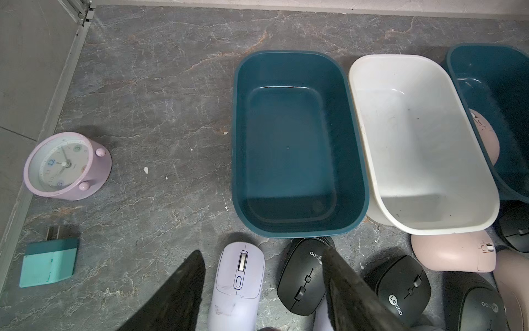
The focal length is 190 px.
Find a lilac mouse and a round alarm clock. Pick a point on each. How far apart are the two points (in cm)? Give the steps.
Lilac mouse: pixel (239, 277), depth ≈ 21.6 cm
Round alarm clock: pixel (69, 164), depth ≈ 25.2 cm
Gap across the image ≈ 26.7 cm
Depth gap = 25.2 − 21.6 = 3.6 cm
Total distance = √(gap across the image² + depth gap²) = √(26.7² + 3.6²) = 26.9 cm
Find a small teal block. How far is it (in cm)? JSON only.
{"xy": [48, 262], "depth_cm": 21.7}
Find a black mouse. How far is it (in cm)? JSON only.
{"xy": [397, 280], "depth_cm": 23.1}
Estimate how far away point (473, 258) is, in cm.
23.8
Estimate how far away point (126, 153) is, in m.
0.287
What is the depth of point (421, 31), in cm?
40.3
